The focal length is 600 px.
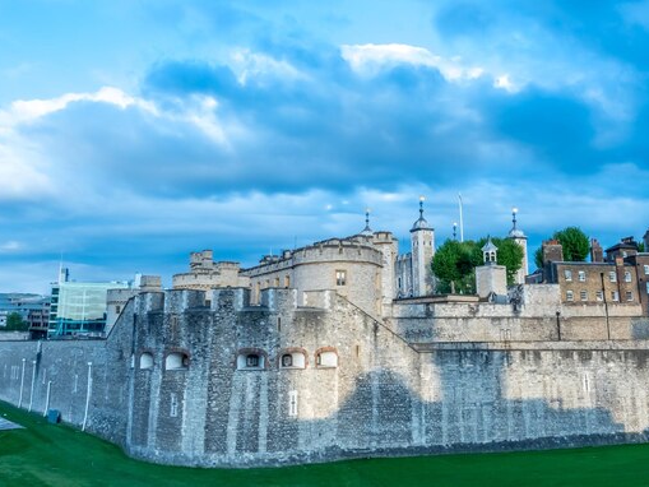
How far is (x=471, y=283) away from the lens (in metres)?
68.8

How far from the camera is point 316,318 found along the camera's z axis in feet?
86.4

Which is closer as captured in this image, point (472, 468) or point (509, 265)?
point (472, 468)

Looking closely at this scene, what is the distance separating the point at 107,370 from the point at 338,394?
14439 mm

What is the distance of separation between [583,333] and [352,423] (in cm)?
2824

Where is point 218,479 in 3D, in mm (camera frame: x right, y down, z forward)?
(-4032, 9041, 22922)

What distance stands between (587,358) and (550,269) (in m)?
25.1

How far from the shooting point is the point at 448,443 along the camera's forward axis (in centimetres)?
2723

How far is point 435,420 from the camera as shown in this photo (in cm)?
2726

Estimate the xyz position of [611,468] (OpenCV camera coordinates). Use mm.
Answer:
(12087, 9490, 24589)

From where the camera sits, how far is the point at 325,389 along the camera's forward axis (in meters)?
26.0

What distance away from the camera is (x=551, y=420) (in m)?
28.7

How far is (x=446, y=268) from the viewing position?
71.0 metres

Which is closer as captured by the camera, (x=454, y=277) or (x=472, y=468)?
(x=472, y=468)

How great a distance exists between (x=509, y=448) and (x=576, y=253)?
1825 inches

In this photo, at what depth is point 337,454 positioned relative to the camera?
2567 centimetres

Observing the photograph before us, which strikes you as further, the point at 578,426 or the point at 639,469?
the point at 578,426

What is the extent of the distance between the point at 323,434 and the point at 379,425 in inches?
104

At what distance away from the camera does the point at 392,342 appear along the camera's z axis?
2716 centimetres

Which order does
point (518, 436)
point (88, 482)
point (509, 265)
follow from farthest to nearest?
point (509, 265) → point (518, 436) → point (88, 482)

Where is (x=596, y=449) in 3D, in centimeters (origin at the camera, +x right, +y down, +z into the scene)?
(1317, 999, 2833)

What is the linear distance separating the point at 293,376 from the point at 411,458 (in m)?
6.44

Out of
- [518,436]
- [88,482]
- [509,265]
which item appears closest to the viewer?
[88,482]
